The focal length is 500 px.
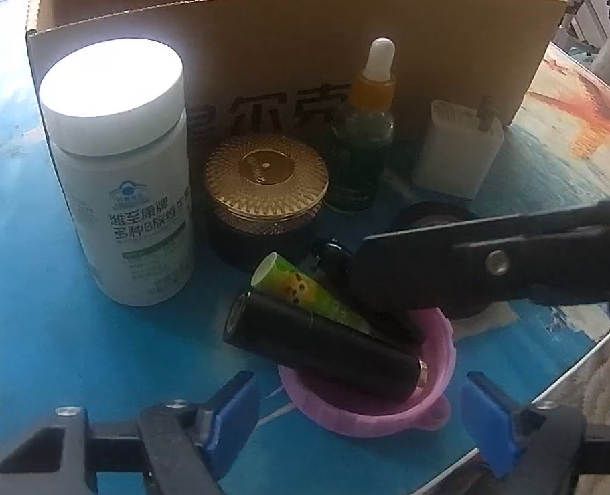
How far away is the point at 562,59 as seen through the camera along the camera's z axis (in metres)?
0.453

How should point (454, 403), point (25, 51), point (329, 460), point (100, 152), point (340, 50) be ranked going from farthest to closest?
1. point (25, 51)
2. point (340, 50)
3. point (454, 403)
4. point (329, 460)
5. point (100, 152)

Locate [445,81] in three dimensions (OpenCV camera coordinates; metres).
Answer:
(0.081, -0.099, 0.277)

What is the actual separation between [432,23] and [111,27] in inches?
6.26

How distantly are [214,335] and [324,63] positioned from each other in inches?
5.42

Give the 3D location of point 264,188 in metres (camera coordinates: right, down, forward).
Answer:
(-0.017, -0.025, 0.212)

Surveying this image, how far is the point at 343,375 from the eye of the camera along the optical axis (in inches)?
6.95

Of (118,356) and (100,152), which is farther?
(118,356)

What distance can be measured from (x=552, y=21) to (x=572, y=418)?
0.278 m

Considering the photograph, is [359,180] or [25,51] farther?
[25,51]

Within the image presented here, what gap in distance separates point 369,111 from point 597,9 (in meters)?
1.423

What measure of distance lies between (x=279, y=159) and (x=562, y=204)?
195mm

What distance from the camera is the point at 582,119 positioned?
378 millimetres

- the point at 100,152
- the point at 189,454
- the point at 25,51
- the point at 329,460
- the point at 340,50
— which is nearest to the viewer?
the point at 189,454

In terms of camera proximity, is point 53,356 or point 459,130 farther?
point 459,130

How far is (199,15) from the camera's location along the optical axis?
0.184 metres

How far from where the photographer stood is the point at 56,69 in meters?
0.152

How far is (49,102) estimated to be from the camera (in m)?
0.139

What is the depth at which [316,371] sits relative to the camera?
0.175 meters

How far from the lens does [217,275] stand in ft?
0.759

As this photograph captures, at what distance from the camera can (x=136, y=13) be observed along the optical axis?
0.171 meters

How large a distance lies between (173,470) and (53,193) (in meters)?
0.224

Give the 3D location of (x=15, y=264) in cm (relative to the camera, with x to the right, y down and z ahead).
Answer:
(-14.6, 0.7, 22.1)
